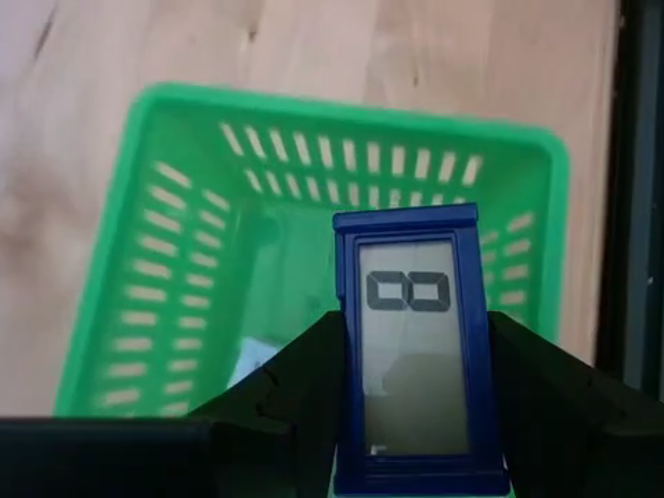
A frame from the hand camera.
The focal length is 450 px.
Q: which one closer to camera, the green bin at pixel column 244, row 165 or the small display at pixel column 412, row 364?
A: The small display.
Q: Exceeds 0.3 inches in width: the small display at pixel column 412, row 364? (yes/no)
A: Yes.
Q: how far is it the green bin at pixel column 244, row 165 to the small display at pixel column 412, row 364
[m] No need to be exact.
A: 0.09 meters.
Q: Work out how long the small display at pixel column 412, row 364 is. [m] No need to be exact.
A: 0.04 meters.
